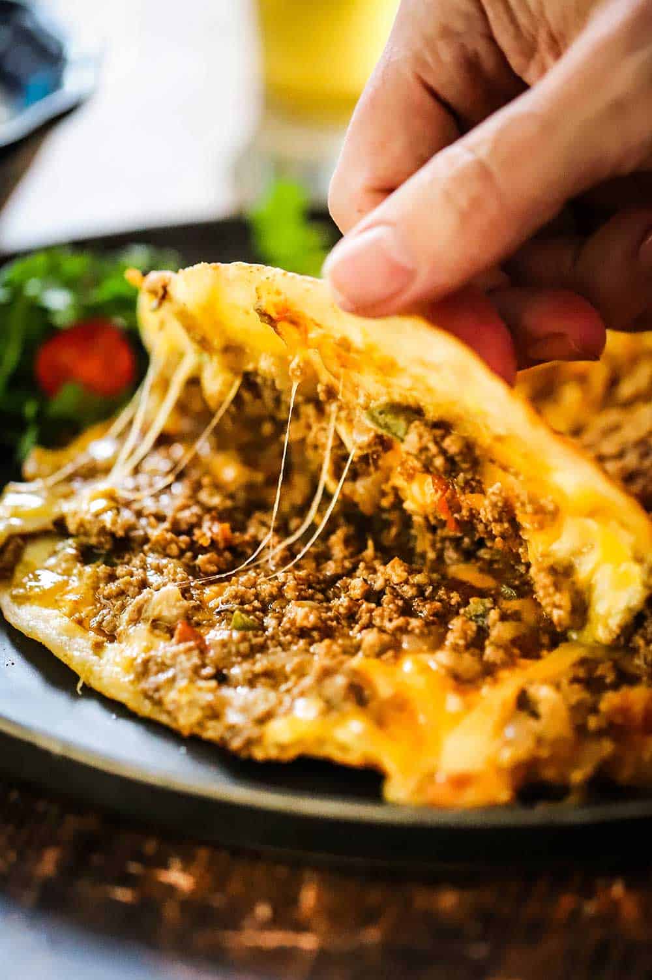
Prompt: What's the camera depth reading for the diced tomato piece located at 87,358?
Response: 34.8 cm

